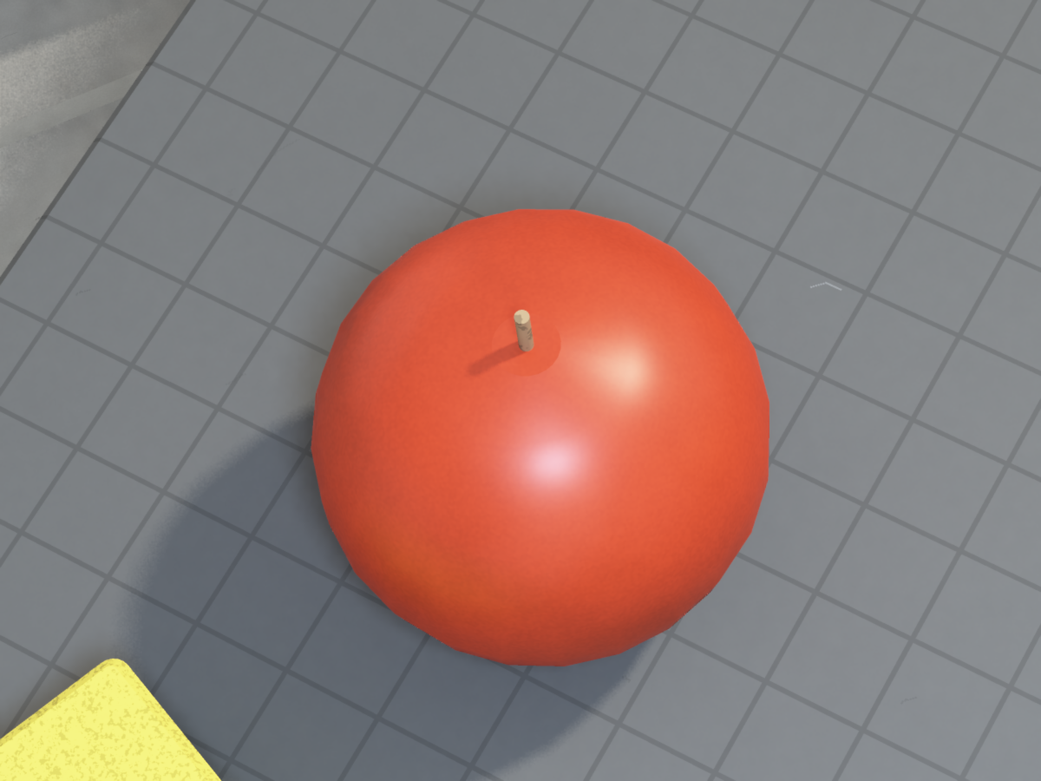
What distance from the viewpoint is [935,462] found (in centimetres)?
60.3

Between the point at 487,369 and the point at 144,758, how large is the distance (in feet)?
0.289

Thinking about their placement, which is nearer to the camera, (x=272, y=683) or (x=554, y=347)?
(x=554, y=347)

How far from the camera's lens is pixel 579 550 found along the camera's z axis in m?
0.536

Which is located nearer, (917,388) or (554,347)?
(554,347)

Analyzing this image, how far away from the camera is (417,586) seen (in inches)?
21.58

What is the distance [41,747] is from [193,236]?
121 millimetres

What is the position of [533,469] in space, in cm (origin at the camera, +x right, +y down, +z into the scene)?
(0.2, 1.3, 53.3)

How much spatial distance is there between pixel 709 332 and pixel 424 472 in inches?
2.11

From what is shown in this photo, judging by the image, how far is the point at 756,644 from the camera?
0.590 metres

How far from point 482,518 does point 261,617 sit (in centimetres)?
7.9

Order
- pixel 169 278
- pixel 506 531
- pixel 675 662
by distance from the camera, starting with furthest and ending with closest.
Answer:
pixel 169 278 > pixel 675 662 > pixel 506 531

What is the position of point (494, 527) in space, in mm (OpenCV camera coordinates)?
(-4, 22, 536)

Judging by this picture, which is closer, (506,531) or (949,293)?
(506,531)

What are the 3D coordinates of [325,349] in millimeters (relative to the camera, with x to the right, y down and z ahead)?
(-37, -8, 622)

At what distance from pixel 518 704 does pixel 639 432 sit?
7.5 centimetres

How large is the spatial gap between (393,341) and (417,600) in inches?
1.72

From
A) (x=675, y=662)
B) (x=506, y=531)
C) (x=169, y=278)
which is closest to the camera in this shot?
(x=506, y=531)

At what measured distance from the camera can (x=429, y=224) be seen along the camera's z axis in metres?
0.631

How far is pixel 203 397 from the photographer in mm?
619

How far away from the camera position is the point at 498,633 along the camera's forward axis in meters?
0.549

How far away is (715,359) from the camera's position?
54.8 cm

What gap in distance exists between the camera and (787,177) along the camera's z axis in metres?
0.630
